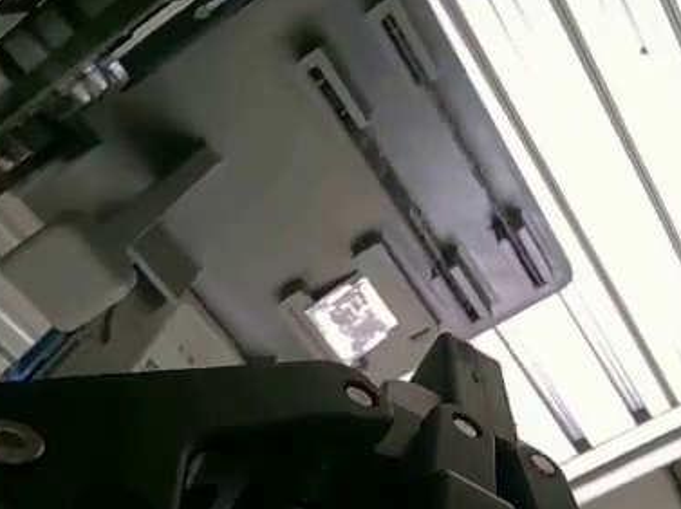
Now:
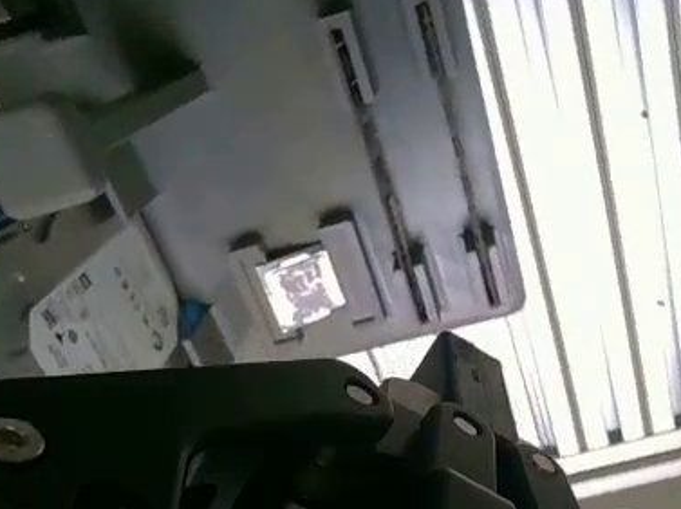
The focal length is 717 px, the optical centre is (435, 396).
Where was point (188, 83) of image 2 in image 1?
[197, 160]
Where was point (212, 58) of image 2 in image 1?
[213, 130]
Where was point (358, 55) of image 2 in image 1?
[341, 85]
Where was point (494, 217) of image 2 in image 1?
[517, 200]
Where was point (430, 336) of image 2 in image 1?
[484, 333]
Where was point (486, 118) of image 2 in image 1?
[484, 107]
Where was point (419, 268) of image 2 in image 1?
[456, 269]
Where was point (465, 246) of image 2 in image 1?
[495, 236]
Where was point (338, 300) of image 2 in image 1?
[390, 321]
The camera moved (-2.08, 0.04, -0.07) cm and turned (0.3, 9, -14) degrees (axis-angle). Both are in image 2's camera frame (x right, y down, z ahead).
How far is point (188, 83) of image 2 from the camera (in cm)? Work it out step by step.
Match in image 1: (197, 160)
Lens distortion: small
With the camera's turn undone = (197, 160) rotated by (-0.3, -9, 14) degrees = (136, 82)
Parallax in x = 136 - 188 = -52 px
Pixels from centre = 136 - 435 = -299 px
Depth = (focal length * move right - pixels from centre * move ahead) / parallax = (717 * (-2.08) - (-299) * (-0.07)) / (-52) = (-1491.36 - 20.93) / (-52) = -1512.29 / (-52) = 29.1 cm
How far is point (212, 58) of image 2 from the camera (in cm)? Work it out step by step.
Match in image 1: (213, 130)
Lens distortion: small
With the camera's turn undone = (213, 130) rotated by (-0.3, -9, 14) degrees = (161, 57)
Parallax in x = 161 - 212 = -51 px
Pixels from centre = 161 - 435 = -274 px
Depth = (focal length * move right - pixels from centre * move ahead) / parallax = (717 * (-2.08) - (-274) * (-0.07)) / (-51) = (-1491.36 - 19.18) / (-51) = -1510.54 / (-51) = 29.6 cm
